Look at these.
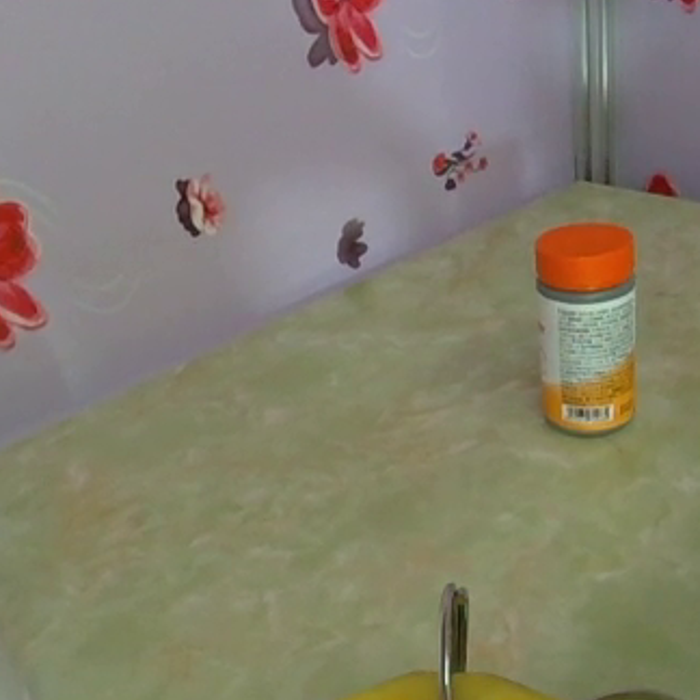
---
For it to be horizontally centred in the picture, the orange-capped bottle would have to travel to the left.
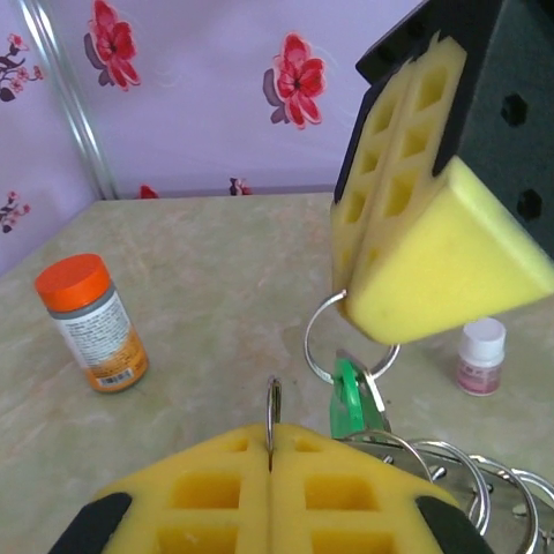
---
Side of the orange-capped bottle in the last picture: left.
